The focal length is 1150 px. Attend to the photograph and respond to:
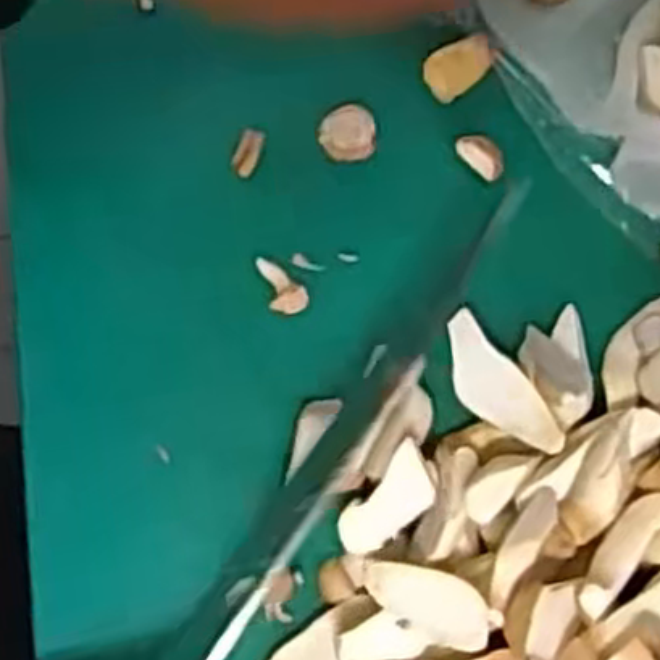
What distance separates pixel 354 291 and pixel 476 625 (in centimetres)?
12.1

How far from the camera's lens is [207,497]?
0.40 meters

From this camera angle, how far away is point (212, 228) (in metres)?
0.42

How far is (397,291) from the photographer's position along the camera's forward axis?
1.363 feet

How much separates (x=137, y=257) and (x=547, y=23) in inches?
6.91

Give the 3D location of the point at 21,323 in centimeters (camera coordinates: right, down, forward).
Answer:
(-11.0, -0.3, 42.5)

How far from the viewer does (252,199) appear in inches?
16.57

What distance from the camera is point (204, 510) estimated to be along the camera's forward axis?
1.316ft

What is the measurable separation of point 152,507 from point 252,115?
0.468ft

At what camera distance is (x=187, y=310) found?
42.0cm

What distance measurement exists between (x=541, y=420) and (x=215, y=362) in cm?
11.6

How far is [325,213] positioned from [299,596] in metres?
0.13

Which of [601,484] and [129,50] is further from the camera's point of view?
[129,50]

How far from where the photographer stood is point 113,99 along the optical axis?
43.0 centimetres

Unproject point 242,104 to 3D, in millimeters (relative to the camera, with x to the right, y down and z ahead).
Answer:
(-32, -84, 424)

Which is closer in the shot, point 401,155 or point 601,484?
point 601,484

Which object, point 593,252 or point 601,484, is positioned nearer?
point 601,484

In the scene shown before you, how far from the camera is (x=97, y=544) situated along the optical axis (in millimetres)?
404

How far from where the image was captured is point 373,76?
42.3 centimetres

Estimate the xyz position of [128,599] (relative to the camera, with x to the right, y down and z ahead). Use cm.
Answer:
(-6.5, 8.7, 39.7)

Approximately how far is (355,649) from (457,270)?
13.2 centimetres
